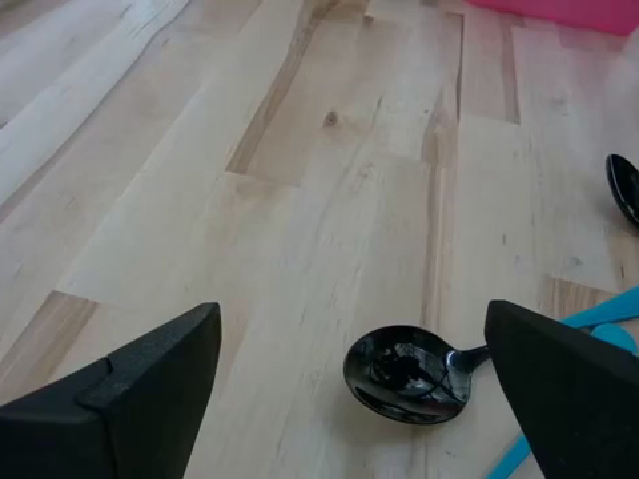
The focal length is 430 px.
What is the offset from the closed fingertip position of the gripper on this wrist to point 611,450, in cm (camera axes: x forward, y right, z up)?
(-4.2, 3.7, -1.3)

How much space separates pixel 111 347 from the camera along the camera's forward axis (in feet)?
0.576

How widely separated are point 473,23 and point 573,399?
0.395 m

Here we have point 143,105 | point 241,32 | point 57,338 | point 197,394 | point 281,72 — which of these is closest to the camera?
point 197,394

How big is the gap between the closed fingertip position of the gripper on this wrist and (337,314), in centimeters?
8.8

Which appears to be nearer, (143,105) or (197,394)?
(197,394)

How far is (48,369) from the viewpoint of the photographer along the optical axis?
167 mm

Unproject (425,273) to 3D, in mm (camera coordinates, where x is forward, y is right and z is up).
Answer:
(216, 53, -17)

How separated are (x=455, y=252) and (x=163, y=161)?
0.168 m

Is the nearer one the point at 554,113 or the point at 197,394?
the point at 197,394

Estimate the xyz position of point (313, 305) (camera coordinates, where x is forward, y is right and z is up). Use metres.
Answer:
(0.198, -0.003, -0.030)

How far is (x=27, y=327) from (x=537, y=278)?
23.9cm

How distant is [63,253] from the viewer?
200 mm

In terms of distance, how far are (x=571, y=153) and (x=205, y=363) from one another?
0.942 ft

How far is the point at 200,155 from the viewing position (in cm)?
24.9

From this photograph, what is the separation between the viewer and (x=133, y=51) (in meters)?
0.305

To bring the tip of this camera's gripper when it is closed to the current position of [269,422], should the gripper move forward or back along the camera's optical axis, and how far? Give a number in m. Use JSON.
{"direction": "forward", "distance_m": 0.056}

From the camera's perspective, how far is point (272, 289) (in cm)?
20.1

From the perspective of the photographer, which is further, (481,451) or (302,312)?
(302,312)

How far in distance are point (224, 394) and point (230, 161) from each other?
0.438 feet

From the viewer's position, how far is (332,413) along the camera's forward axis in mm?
170

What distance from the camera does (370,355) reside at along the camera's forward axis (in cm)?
15.6

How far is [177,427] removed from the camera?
81 mm

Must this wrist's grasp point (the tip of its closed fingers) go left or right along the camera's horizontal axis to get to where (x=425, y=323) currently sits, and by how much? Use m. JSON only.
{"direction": "right", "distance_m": 0.040}

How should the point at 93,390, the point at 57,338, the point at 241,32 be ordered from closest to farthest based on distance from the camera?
the point at 93,390 < the point at 57,338 < the point at 241,32

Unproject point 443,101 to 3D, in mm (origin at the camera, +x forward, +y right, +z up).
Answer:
(309, 89, 99)

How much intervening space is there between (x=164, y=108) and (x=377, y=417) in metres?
0.219
